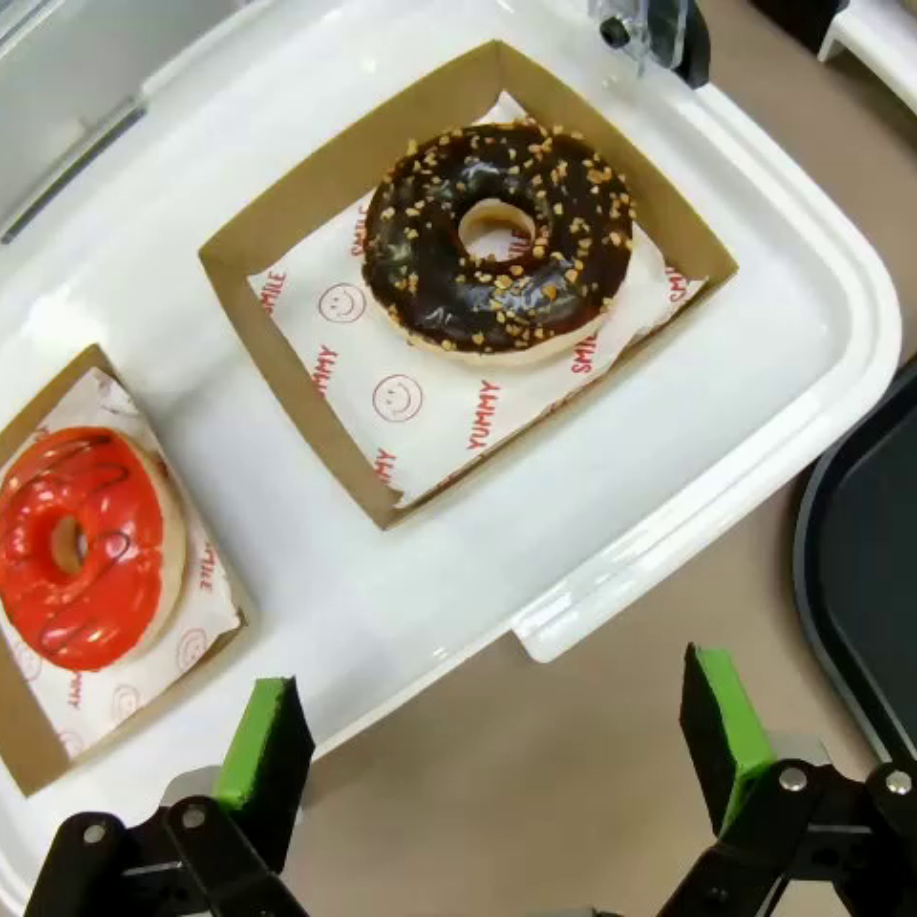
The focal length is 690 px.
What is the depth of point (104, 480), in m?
0.23
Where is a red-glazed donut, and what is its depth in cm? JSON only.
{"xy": [86, 610], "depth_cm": 22.9}
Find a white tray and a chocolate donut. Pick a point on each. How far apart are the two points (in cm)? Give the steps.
White tray: at (644, 472), depth ≈ 22.6 cm
Chocolate donut: at (516, 310), depth ≈ 20.9 cm
Difference in the image plane ≈ 6.8 cm
Depth difference = 22.6 - 20.9 = 1.7 cm
Straight-line distance = √(difference in the image plane² + depth difference²) = √(6.8² + 1.7²) = 7.0 cm
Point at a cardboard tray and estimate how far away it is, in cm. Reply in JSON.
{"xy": [461, 90], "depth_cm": 24.1}
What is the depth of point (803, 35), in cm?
23.8
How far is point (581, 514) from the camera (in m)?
0.23
